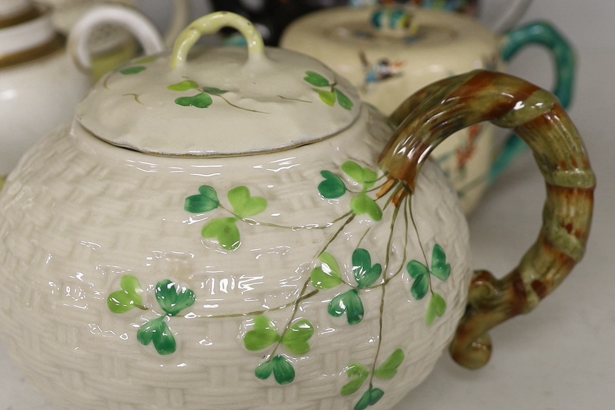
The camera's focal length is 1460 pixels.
physical length of the teapot lid @ (219,97) (inches)	3.0
the belleek teapot @ (238,238) distance from lens (inches)	15.0
measured distance the belleek teapot @ (238,238) to the teapot lid @ (219,97) (inches)	1.7
the teapot lid @ (219,97) depth estimate (inches)	15.7
